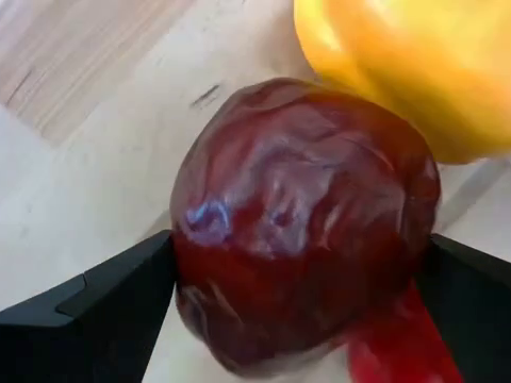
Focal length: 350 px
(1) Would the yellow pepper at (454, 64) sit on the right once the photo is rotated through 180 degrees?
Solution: No.
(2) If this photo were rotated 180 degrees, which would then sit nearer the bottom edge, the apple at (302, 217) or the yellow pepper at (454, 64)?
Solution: The yellow pepper.
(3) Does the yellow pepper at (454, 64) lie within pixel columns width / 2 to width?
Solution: Yes.
